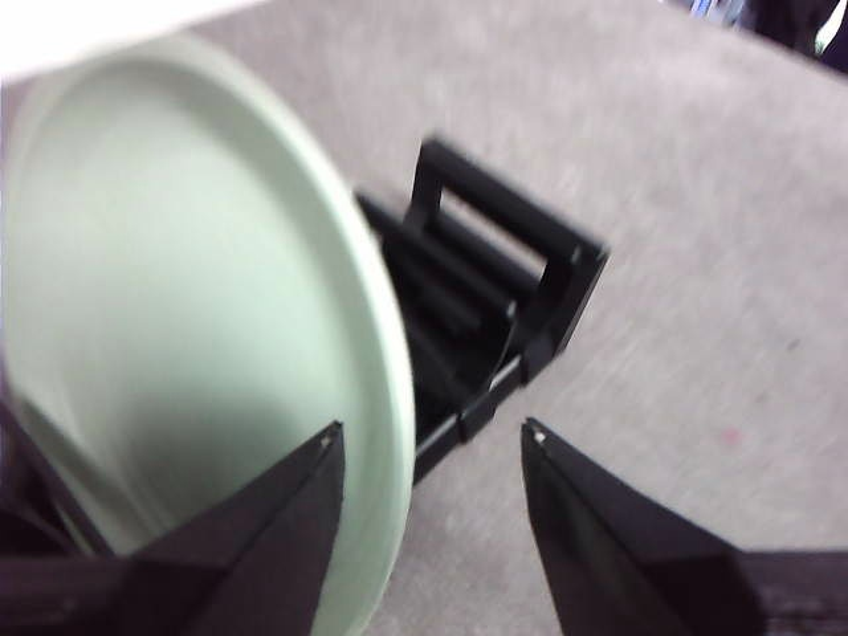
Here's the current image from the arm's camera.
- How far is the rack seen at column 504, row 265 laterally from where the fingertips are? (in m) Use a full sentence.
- The off-center distance of the rack seen at column 504, row 265 from the gripper centerline is 0.037 meters right.
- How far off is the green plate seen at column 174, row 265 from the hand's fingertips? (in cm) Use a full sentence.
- Measured at the fingertips, my distance to the green plate seen at column 174, row 265 is 12.2 centimeters.
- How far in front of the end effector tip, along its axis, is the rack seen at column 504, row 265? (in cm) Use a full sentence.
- Ignoring sideways offset, the rack seen at column 504, row 265 is ahead of the fingertips along the gripper's axis by 19.5 centimeters.
